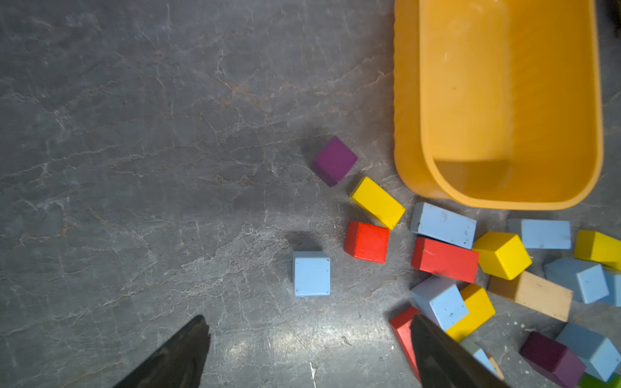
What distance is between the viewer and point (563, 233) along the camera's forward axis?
0.230 meters

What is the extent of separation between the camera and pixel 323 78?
0.723 feet

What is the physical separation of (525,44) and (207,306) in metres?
0.406

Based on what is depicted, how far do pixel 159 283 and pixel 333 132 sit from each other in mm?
206

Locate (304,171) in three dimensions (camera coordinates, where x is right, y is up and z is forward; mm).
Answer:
(-4, 22, 213)

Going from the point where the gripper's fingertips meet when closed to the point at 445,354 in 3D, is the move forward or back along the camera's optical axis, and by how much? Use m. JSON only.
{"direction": "back", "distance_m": 0.026}

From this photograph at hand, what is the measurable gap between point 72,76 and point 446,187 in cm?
32.5

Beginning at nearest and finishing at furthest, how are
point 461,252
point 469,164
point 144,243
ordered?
point 144,243, point 461,252, point 469,164

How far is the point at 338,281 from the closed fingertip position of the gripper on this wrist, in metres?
0.123

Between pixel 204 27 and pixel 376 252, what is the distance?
25.5 cm

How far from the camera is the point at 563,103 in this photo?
0.202 metres

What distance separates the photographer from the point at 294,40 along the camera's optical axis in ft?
0.719

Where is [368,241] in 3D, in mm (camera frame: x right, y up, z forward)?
(52, -37, 188)

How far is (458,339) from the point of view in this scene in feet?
0.687

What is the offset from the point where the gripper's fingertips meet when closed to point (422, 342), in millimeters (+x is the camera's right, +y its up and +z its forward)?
(44, -2, -12)

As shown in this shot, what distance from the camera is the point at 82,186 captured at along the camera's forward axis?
0.616ft

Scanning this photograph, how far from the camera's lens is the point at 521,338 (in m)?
0.233

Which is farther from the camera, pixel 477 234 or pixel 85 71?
pixel 477 234

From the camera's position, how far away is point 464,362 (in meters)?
0.065

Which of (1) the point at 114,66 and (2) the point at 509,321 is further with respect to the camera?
(2) the point at 509,321

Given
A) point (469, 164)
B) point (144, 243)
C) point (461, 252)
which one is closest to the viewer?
point (144, 243)

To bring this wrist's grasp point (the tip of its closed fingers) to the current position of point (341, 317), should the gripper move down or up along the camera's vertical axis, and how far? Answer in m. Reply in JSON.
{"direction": "down", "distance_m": 0.060}

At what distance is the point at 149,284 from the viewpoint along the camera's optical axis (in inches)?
7.50

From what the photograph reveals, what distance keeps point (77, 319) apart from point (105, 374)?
49 millimetres

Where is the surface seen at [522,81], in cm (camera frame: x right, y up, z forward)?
(22.9, 11.5, 23.2)

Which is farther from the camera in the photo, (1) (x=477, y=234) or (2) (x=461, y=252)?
(1) (x=477, y=234)

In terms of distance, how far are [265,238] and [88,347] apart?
6.60 inches
